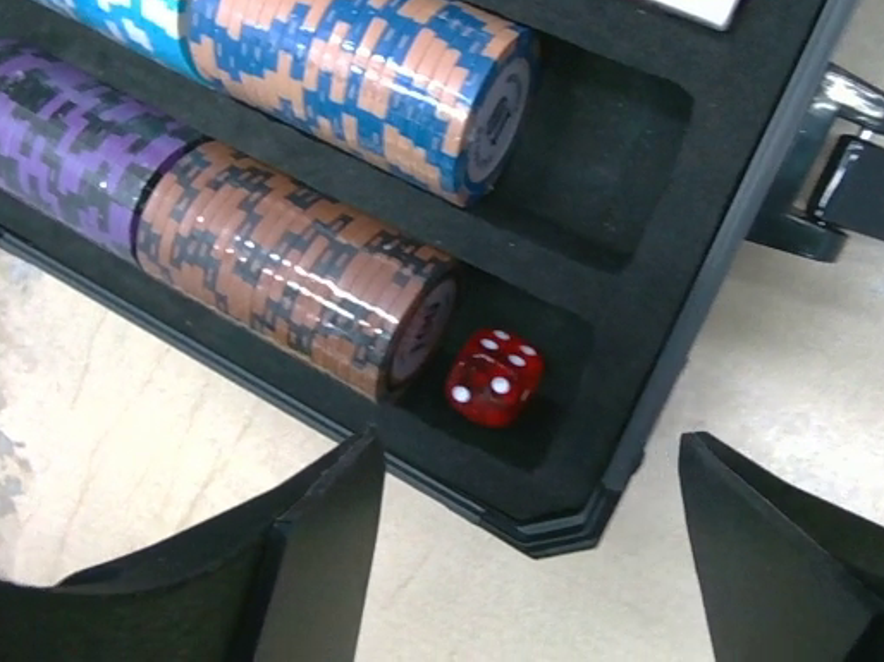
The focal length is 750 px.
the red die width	2 cm
